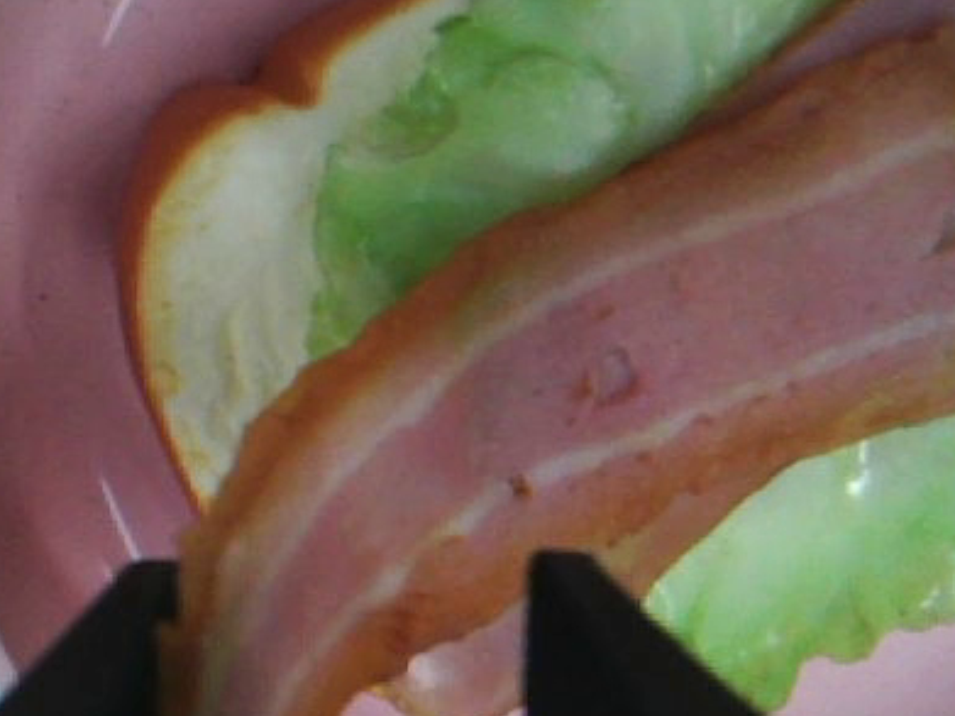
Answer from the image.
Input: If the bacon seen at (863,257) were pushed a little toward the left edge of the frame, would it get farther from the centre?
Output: no
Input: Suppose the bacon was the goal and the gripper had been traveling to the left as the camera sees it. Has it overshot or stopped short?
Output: overshot
